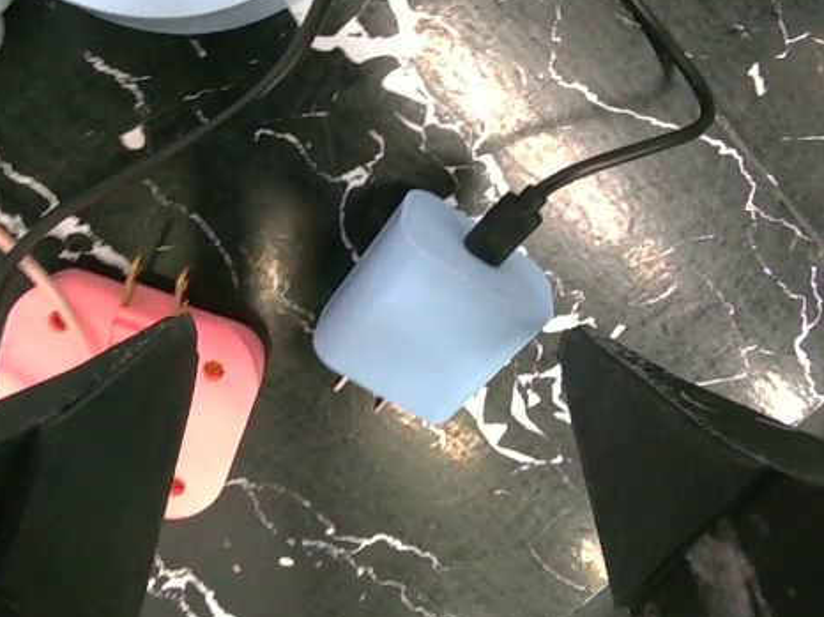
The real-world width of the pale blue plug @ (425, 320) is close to 4 centimetres.
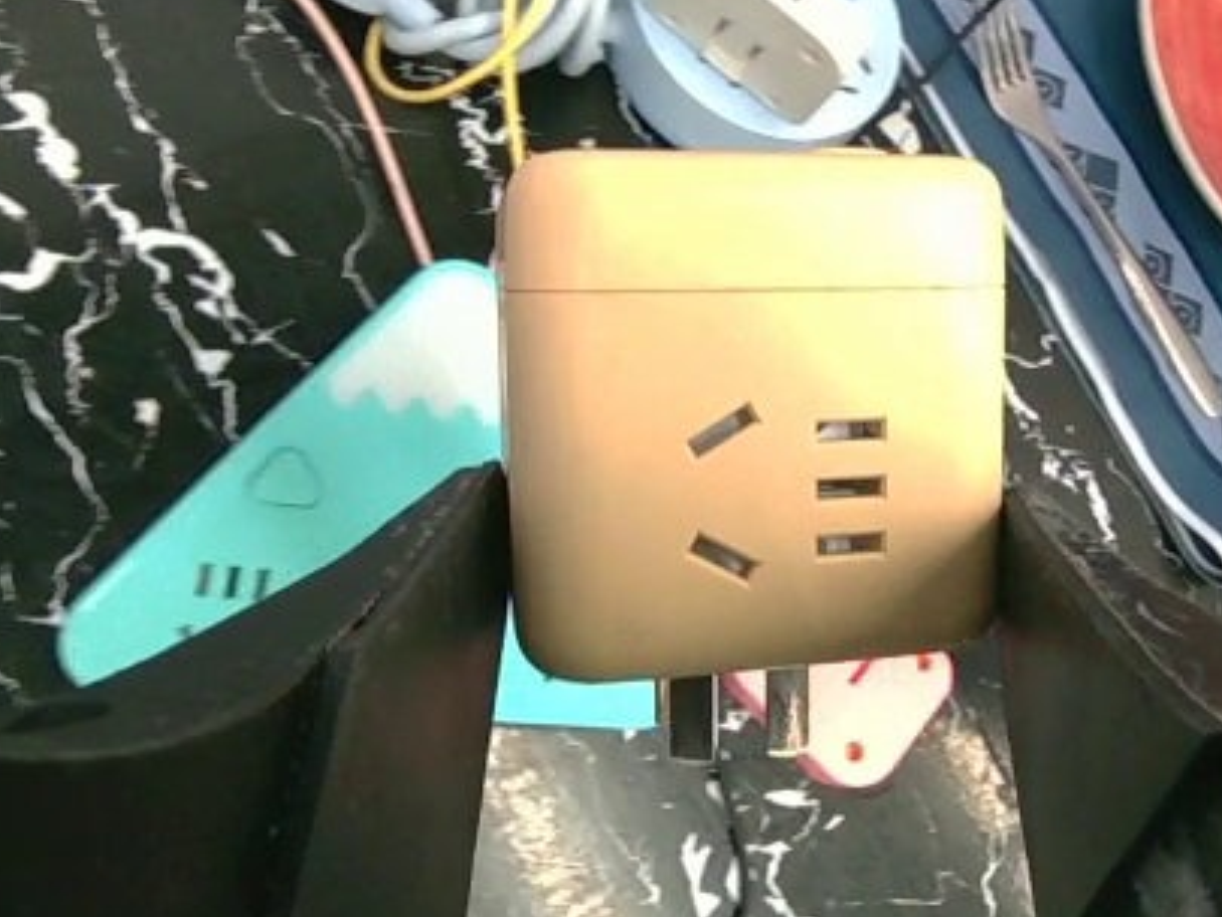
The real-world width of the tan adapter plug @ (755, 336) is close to 5 centimetres.
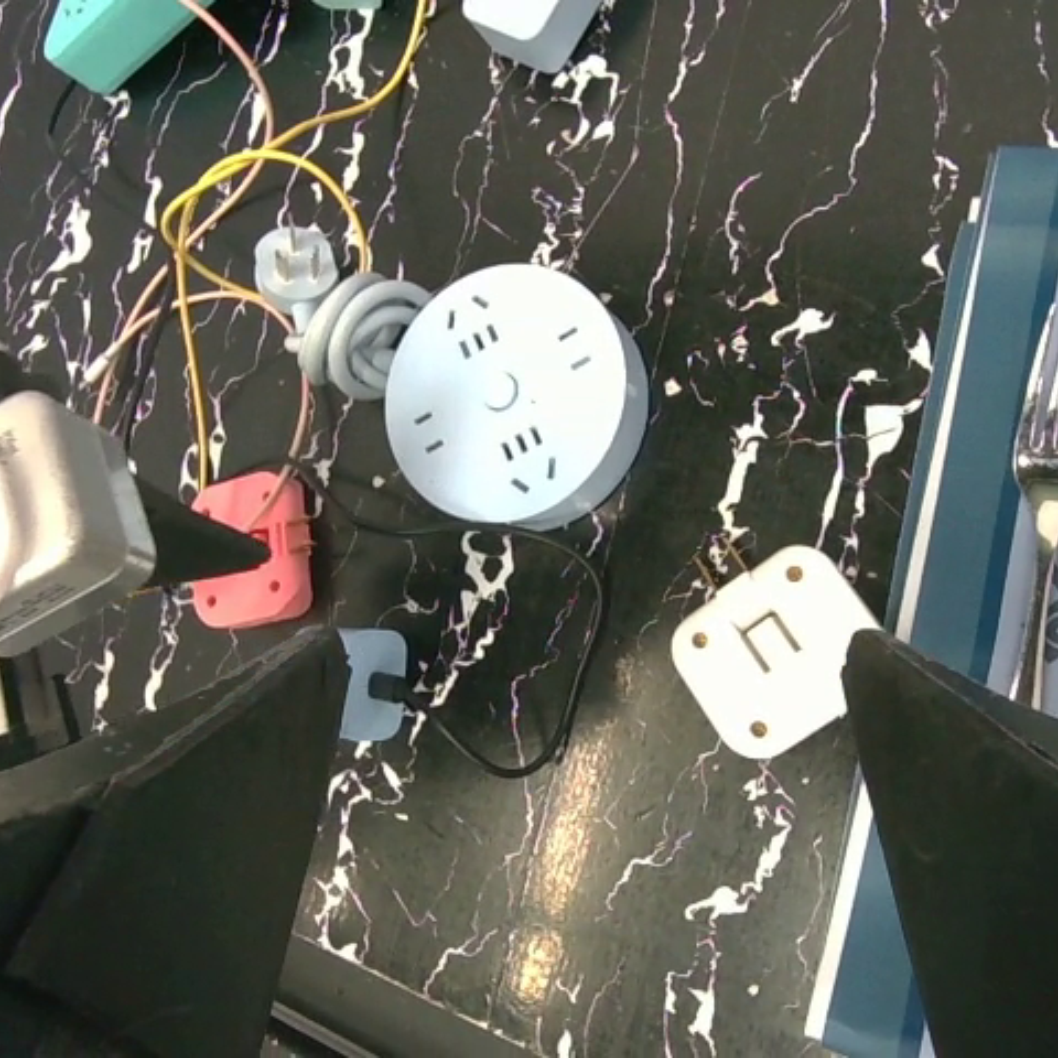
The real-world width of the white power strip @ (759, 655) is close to 6 centimetres.
